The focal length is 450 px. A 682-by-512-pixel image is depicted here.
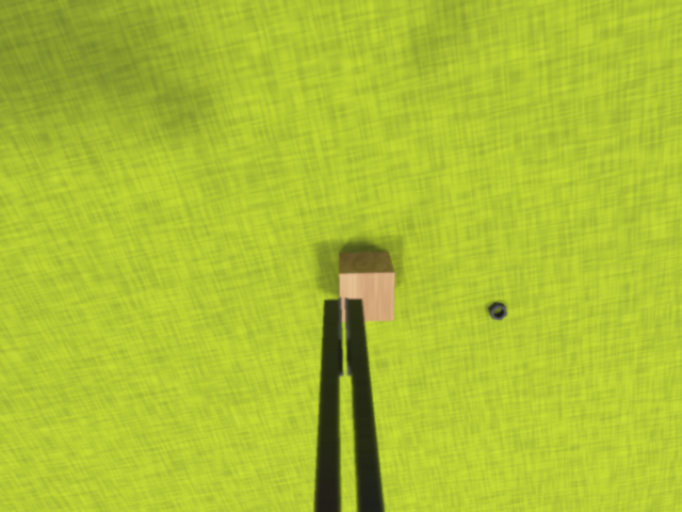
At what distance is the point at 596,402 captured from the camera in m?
0.312

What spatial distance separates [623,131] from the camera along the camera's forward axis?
0.242 m

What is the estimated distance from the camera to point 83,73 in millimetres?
228

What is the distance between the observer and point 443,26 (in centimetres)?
22.2

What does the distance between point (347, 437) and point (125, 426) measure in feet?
0.511

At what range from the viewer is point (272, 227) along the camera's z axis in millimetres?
260

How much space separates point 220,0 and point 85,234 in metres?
0.148

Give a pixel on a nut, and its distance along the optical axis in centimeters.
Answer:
(500, 314), 28.1 centimeters

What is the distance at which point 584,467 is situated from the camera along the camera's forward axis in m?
0.335

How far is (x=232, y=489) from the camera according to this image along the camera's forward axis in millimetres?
339

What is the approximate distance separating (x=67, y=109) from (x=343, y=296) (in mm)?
174

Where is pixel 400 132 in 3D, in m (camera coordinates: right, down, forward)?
(0.032, -0.066, 0.241)

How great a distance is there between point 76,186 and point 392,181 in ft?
0.575

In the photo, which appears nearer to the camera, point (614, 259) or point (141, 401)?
point (614, 259)

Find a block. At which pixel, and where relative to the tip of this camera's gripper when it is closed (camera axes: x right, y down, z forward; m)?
(368, 283), offset (0.014, -0.002, 0.115)

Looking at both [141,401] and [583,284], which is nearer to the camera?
[583,284]

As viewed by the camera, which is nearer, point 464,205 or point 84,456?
point 464,205

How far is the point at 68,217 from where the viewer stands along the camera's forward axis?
257mm

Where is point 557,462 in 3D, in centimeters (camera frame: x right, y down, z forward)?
(16.0, 15.2, 33.2)
